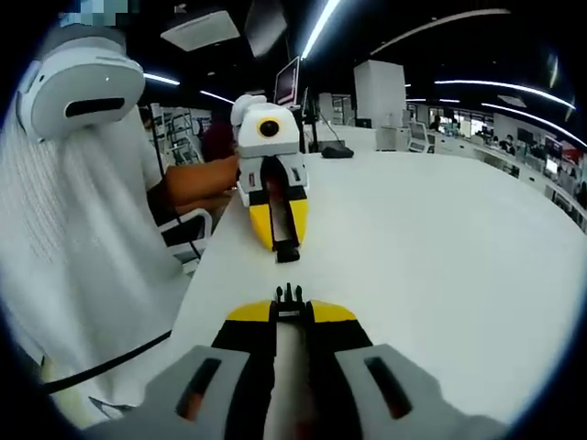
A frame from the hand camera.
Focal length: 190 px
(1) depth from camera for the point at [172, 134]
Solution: 438.2 centimeters
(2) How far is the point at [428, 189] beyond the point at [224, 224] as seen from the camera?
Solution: 5.0 centimeters
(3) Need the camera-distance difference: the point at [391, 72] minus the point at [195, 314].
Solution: 319.0 centimeters
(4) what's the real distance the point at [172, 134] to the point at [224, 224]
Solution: 582.5 centimeters
